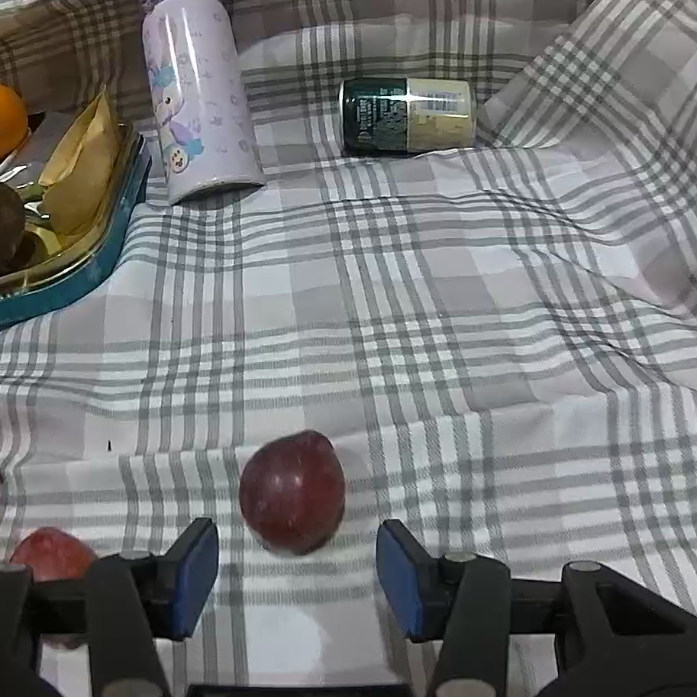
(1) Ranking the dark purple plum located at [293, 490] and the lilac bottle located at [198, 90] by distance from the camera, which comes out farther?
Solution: the lilac bottle
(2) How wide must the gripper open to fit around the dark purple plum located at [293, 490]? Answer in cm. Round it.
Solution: 4 cm
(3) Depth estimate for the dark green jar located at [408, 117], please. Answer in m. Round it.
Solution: 0.36 m
